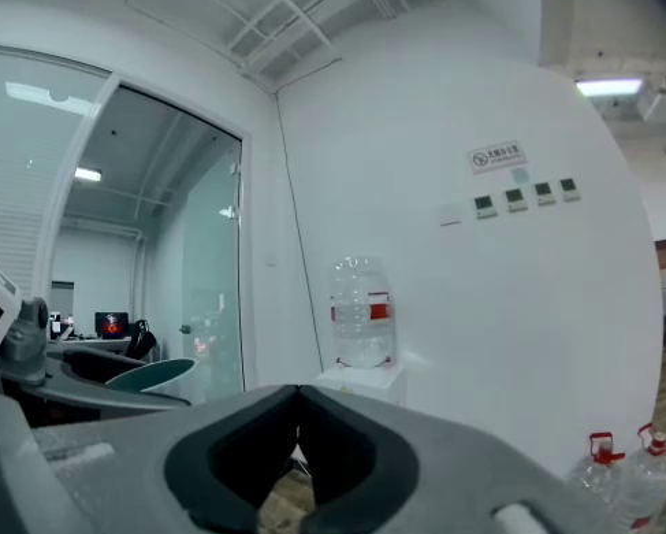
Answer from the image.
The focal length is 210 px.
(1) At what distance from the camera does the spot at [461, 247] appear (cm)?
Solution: 84.1 centimeters
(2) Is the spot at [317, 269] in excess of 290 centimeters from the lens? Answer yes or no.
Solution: no
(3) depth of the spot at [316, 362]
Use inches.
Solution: 43.5 inches
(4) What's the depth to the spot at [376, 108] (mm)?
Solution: 1108 millimeters
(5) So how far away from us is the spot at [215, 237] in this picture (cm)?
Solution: 130.3 centimeters
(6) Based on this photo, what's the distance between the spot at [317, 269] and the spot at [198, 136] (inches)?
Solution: 103.7 inches
